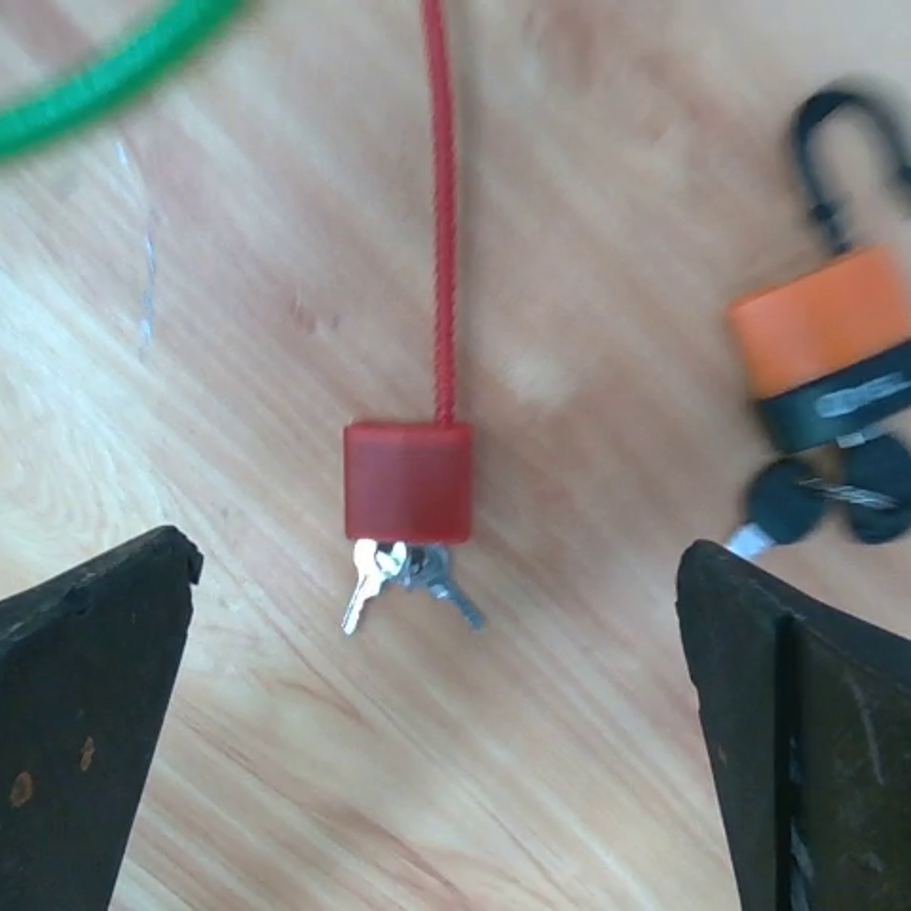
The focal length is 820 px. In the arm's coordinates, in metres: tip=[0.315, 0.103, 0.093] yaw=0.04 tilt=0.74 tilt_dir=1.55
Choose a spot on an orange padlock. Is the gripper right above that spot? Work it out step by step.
Orange padlock: at (826, 331)
Going straight down, the gripper lands at: (432, 486)
Offset right in the image ≈ 0.101 m
Offset up in the image ≈ 0.039 m
Image right, in the arm's axes = (cos(yaw), sin(yaw)) = (cos(0.04), sin(0.04)) = (0.999, 0.040)
Image up, in the arm's axes = (-sin(yaw), cos(yaw)) = (-0.040, 0.999)
Move = offset right × image right + offset up × image up = 0.101 × (0.999, 0.040) + 0.039 × (-0.040, 0.999) = (0.099, 0.043) m
New position = tip + move = (0.315, 0.103) + (0.099, 0.043) = (0.414, 0.146) m
Length of the move = √(0.099² + 0.043²) = 0.108 m
Lined up (within 0.02 m)? 0.108 ≥ 0.02, so no
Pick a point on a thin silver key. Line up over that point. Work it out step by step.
Thin silver key: at (380, 560)
Going straight down, the gripper lands at: (432, 486)
Offset right in the image ≈ -0.015 m
Offset up in the image ≈ -0.024 m
Image right, in the arm's axes = (cos(yaw), sin(yaw)) = (cos(0.04), sin(0.04)) = (0.999, 0.040)
Image up, in the arm's axes = (-sin(yaw), cos(yaw)) = (-0.040, 0.999)
Move = offset right × image right + offset up × image up = -0.015 × (0.999, 0.040) + (-0.024) × (-0.040, 0.999) = (-0.014, -0.025) m
New position = tip + move = (0.315, 0.103) + (-0.014, -0.025) = (0.301, 0.078) m
Length of the move = √((-0.014)² + (-0.025)²) = 0.029 m
Lined up before moving (within 0.02 m)? 0.029 ≥ 0.02, so no
